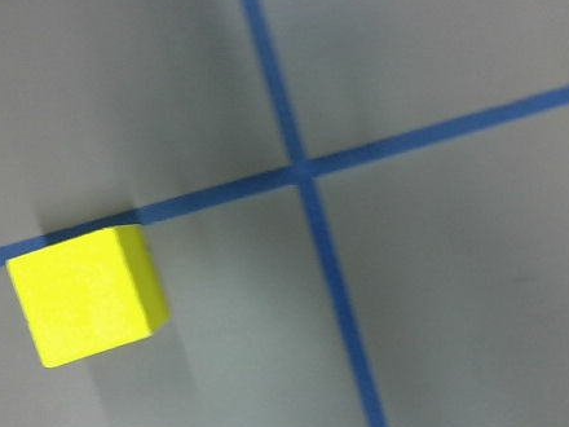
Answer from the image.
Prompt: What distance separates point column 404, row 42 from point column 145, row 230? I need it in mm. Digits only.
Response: 167

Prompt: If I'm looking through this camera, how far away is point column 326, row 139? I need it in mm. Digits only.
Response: 315

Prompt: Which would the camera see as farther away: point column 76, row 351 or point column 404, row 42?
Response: point column 404, row 42

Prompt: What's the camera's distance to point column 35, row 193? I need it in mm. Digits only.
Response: 316

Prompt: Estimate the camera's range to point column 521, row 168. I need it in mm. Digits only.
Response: 314

